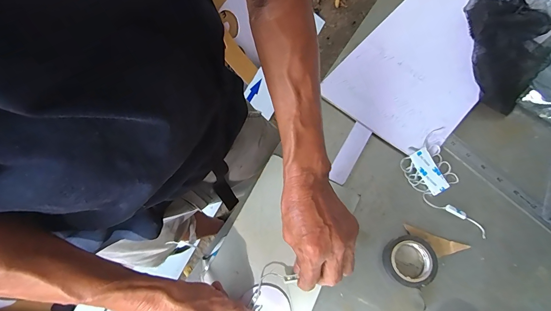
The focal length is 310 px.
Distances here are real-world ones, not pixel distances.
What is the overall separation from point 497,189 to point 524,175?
1.72 inches

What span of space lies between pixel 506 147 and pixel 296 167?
331 millimetres

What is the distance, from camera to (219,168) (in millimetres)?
421

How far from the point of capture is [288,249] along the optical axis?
1.344ft

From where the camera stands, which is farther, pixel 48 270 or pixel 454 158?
pixel 454 158

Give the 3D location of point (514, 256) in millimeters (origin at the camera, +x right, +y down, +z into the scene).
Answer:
(302, 127, 394)

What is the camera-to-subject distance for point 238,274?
1.314 ft

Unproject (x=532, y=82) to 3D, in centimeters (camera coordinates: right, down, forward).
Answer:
(39.6, -11.2, 47.9)

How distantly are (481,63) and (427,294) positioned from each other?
344 mm

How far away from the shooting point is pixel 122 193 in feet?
0.993

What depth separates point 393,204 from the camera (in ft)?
1.403

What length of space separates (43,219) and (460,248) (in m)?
0.480

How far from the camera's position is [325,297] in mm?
389

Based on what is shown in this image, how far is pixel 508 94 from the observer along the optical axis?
0.463 meters

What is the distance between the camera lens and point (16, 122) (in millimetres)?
220

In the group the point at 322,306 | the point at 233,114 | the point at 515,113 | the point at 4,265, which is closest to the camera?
the point at 4,265

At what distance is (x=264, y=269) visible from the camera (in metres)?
0.405

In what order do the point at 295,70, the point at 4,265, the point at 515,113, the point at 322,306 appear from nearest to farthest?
the point at 4,265
the point at 295,70
the point at 322,306
the point at 515,113

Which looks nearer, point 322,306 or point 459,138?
point 322,306

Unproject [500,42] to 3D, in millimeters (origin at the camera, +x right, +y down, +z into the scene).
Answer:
(335, -167, 463)

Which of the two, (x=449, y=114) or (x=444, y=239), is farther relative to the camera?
(x=449, y=114)

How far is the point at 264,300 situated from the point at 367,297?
12.9 cm

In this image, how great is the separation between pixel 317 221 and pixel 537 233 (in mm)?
310
